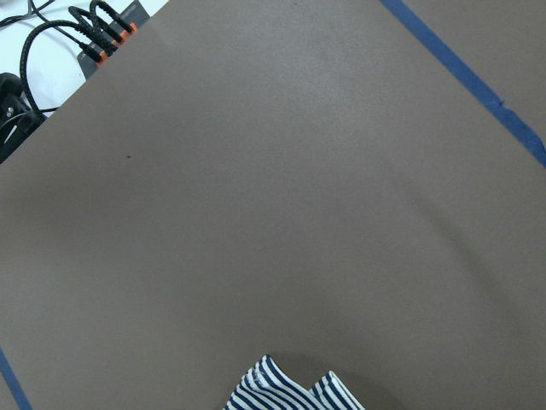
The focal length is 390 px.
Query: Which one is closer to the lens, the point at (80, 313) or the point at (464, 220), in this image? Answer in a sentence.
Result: Weighing the point at (80, 313) against the point at (464, 220) for camera distance, the nearer is the point at (464, 220).
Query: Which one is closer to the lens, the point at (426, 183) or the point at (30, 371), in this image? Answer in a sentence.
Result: Weighing the point at (426, 183) against the point at (30, 371) for camera distance, the nearer is the point at (426, 183).
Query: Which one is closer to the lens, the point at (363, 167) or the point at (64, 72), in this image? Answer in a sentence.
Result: Weighing the point at (363, 167) against the point at (64, 72) for camera distance, the nearer is the point at (363, 167).
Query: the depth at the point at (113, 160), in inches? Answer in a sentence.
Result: In camera coordinates, the point at (113, 160) has a depth of 12.2 in.
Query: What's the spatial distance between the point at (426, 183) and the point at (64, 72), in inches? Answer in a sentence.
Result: A string stretched from the point at (426, 183) to the point at (64, 72) would measure 16.2 in.
